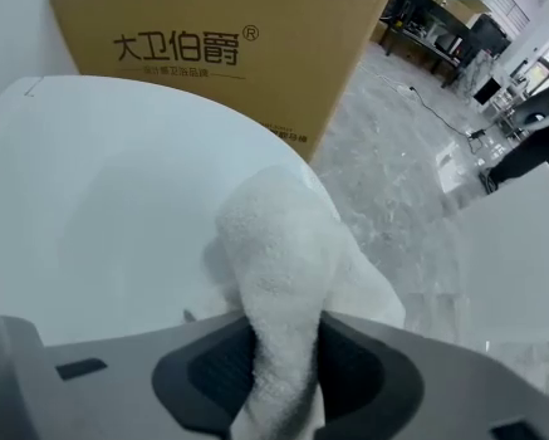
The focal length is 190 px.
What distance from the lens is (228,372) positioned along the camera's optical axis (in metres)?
0.072

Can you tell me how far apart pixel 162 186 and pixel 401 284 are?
2.621ft

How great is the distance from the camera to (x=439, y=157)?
97.7cm

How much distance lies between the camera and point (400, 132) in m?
0.987

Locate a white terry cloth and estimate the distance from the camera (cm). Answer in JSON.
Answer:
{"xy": [280, 260], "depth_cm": 10.5}

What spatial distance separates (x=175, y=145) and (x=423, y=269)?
3.024 feet

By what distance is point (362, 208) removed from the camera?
2.359ft

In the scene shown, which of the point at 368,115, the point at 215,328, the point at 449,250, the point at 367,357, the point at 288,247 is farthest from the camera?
the point at 368,115

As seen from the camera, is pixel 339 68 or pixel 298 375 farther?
pixel 339 68

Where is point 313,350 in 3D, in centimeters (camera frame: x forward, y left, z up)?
(9.2, -2.1, -7.2)

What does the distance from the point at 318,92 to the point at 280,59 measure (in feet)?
0.395

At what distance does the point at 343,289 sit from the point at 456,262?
41.18 inches

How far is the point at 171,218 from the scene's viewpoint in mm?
132

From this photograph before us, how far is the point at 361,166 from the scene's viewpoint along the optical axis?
807mm

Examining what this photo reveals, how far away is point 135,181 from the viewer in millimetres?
135

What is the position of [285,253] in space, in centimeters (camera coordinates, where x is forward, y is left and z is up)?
(10.5, -0.6, -1.9)

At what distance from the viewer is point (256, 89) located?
41.6 cm

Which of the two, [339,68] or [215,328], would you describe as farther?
[339,68]

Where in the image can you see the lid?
[96,196]
